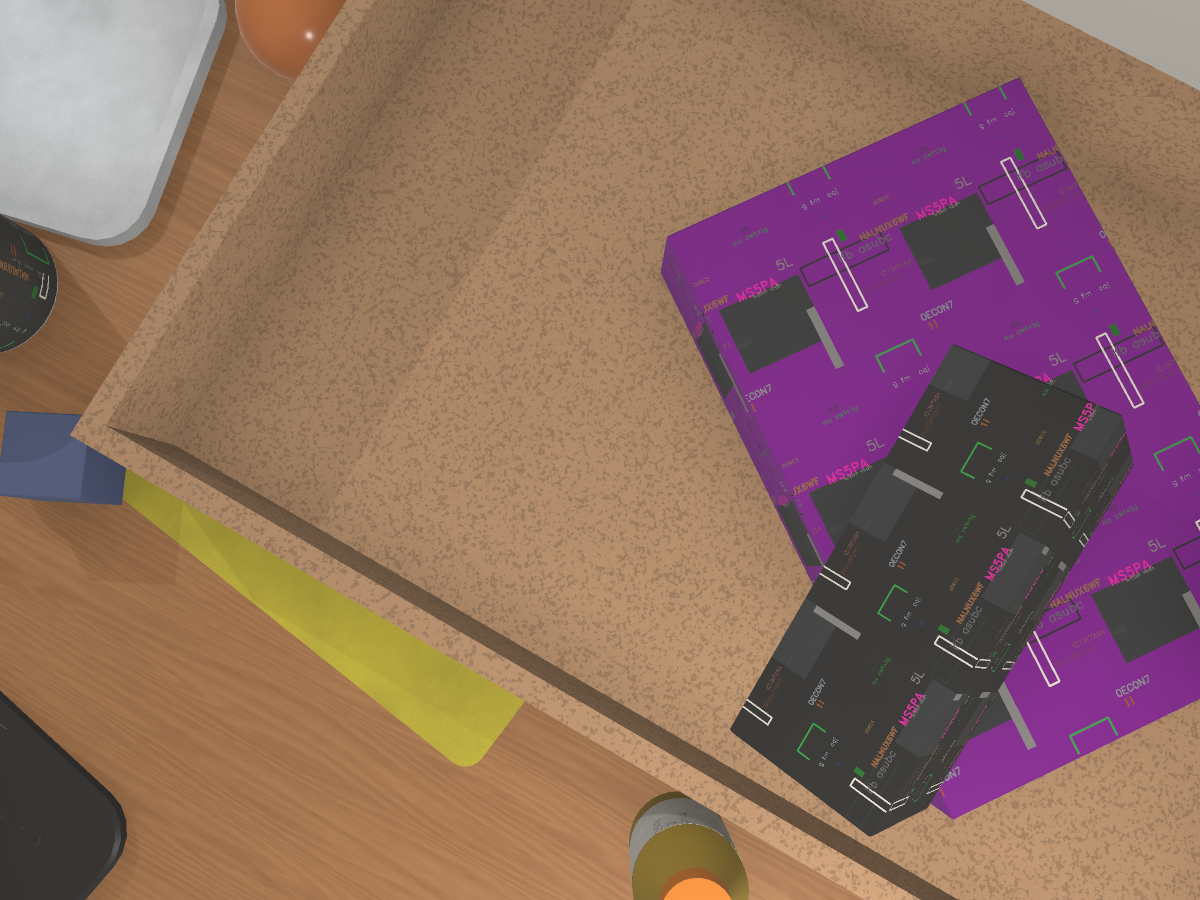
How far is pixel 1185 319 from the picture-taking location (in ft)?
1.690

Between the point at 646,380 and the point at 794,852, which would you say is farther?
the point at 646,380

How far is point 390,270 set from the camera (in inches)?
20.55

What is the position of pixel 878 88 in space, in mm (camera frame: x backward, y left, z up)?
(-532, -154, 199)

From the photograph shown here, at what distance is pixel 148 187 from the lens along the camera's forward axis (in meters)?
0.521

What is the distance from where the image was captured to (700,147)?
20.83 inches

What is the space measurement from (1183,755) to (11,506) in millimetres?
619

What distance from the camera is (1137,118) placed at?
0.476m

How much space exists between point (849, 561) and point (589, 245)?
235 millimetres

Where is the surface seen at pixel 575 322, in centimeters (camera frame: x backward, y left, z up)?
(-51.8, 1.3, 6.8)

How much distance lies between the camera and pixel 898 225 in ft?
1.517

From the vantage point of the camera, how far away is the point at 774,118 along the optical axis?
53.1cm

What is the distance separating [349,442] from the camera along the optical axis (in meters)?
0.511

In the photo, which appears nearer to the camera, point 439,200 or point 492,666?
point 492,666

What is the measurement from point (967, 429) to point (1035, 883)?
26.3 cm

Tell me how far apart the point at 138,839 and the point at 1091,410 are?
0.483m

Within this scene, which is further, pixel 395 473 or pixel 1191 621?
pixel 395 473
